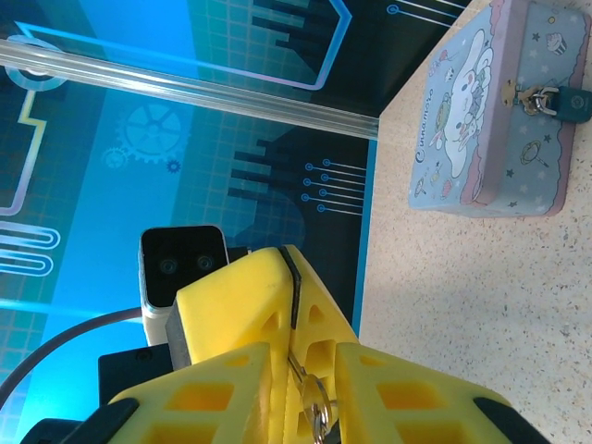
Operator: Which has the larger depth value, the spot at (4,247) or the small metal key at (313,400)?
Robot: My answer is the spot at (4,247).
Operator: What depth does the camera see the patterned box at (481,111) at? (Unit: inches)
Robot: About 11.3 inches.
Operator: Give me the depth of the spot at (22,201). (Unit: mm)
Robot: The camera is 737 millimeters from the spot at (22,201).
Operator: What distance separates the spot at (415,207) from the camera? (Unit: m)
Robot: 0.379 meters, roughly.
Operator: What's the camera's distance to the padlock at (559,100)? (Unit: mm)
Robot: About 274 millimeters.
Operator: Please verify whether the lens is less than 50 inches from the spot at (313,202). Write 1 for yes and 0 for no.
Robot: 1
